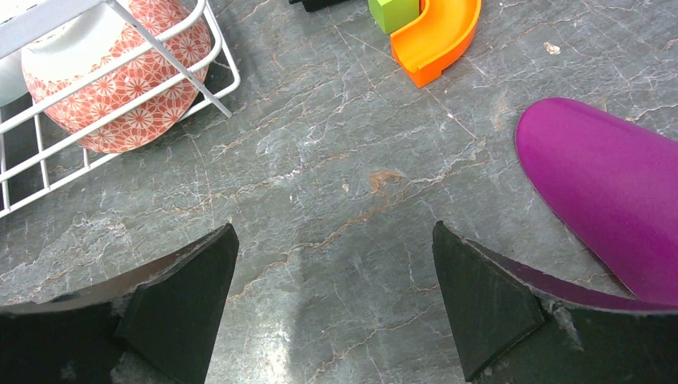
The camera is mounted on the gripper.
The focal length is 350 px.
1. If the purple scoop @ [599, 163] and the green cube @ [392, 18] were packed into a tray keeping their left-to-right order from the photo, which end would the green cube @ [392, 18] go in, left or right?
left
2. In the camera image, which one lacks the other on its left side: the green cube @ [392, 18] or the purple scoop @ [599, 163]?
the green cube
